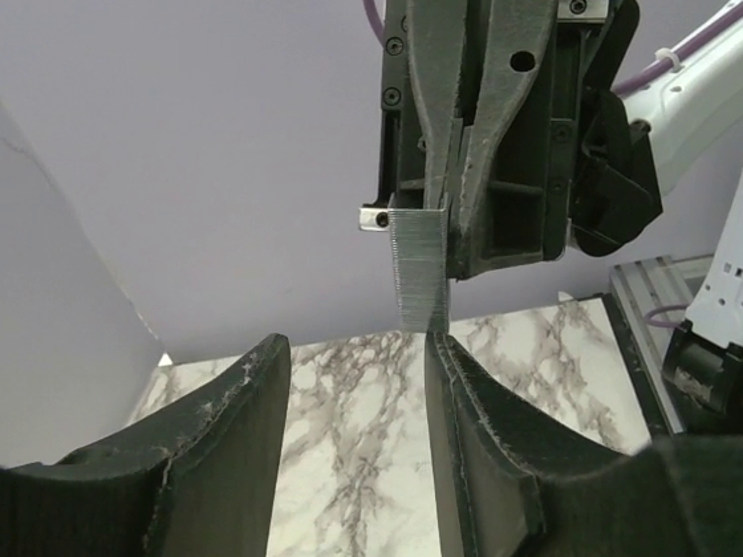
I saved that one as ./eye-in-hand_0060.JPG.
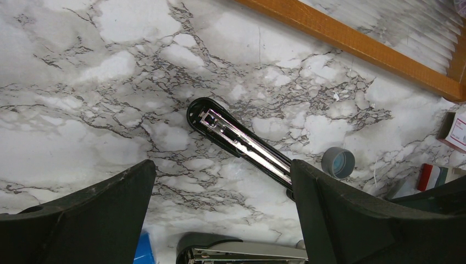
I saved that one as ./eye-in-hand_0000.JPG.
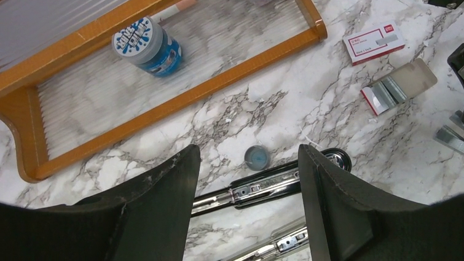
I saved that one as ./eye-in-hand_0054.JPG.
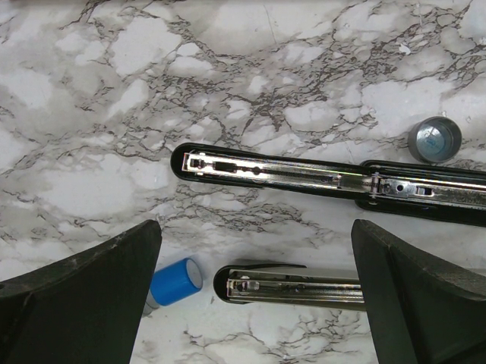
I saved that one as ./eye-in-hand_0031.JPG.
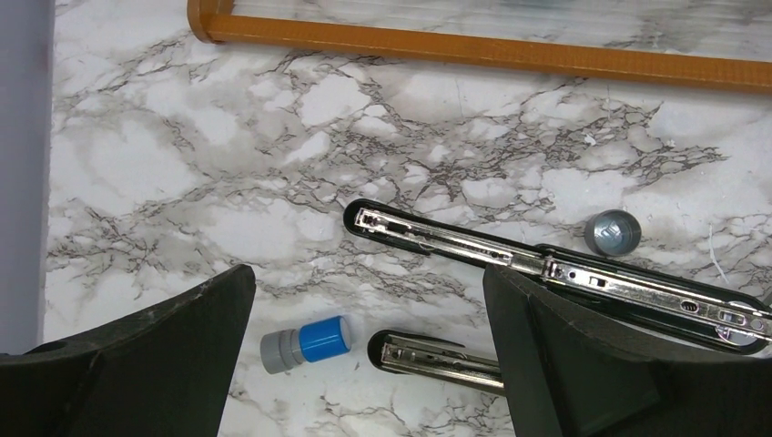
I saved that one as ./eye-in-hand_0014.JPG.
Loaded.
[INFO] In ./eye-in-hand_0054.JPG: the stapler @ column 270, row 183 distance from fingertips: 18.3 cm.
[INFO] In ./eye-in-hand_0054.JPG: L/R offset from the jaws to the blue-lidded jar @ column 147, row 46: Left 13.5 cm.
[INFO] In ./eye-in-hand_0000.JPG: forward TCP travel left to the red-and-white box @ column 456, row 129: 12.4 cm.
